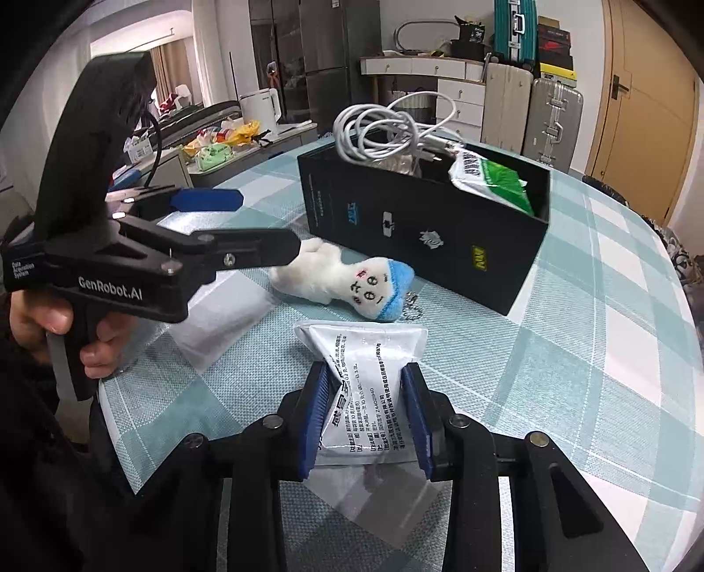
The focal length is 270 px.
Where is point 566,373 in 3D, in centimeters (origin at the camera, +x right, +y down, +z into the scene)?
(12.8, 4.3, 13.2)

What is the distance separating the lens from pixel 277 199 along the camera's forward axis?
0.29 meters

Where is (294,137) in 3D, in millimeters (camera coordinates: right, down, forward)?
(-286, -676, 913)

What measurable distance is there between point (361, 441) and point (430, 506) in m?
0.05

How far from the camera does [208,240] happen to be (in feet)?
0.29

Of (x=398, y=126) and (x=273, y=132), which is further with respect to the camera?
(x=273, y=132)

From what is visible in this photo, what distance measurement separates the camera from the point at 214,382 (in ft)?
0.46

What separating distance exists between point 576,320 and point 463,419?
6.05 inches

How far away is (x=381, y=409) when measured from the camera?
0.364 ft

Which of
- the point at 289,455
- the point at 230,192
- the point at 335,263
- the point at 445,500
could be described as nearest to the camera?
the point at 289,455

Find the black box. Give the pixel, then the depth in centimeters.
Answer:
(423, 229), 16.1 centimeters

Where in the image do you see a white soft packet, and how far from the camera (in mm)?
(365, 374), 119 mm

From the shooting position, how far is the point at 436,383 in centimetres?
13.7

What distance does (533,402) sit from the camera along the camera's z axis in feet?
0.41

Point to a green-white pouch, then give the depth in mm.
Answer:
(493, 181), 138 mm

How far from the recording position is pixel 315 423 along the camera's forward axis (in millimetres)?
86

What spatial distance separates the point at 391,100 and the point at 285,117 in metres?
1.45

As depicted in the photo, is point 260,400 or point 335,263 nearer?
point 260,400

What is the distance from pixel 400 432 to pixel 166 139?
6.376ft

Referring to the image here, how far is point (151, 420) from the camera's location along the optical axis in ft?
0.39
